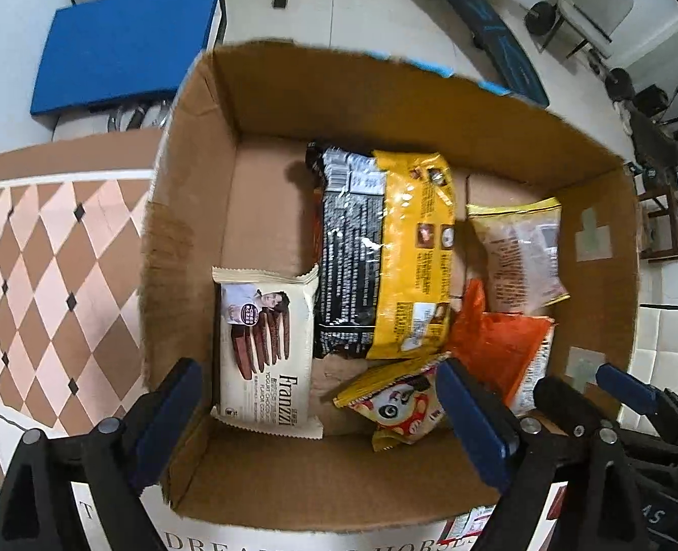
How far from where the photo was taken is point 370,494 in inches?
5.78

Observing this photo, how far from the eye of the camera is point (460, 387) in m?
0.092

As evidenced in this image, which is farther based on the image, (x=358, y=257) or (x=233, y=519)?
(x=358, y=257)

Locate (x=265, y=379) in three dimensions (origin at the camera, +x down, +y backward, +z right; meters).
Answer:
(0.065, -0.183, -0.045)

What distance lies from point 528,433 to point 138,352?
253mm

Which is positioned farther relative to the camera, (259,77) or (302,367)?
(302,367)

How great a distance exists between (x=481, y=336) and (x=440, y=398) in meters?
0.108

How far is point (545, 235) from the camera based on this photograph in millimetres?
193

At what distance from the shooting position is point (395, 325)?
0.200 meters

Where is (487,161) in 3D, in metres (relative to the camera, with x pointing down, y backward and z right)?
(-0.094, -0.228, 0.125)

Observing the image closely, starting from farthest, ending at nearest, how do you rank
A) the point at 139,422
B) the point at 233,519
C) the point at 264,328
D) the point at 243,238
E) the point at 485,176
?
1. the point at 485,176
2. the point at 243,238
3. the point at 264,328
4. the point at 233,519
5. the point at 139,422

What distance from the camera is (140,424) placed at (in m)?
0.065

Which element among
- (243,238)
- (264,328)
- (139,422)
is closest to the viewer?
(139,422)

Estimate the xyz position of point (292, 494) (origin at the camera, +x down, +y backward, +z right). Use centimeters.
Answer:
(12.2, -14.1, -2.4)

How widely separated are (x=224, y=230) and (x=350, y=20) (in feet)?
4.344

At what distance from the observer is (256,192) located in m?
0.219

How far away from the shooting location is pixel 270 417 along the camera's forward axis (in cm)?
18.2

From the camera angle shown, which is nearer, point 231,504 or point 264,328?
point 231,504

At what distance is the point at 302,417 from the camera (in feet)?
0.601

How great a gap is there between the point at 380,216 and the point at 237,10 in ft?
4.571

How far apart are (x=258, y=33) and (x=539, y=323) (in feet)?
4.319

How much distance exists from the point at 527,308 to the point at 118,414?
0.346 metres

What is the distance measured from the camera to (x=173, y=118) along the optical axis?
0.113 meters
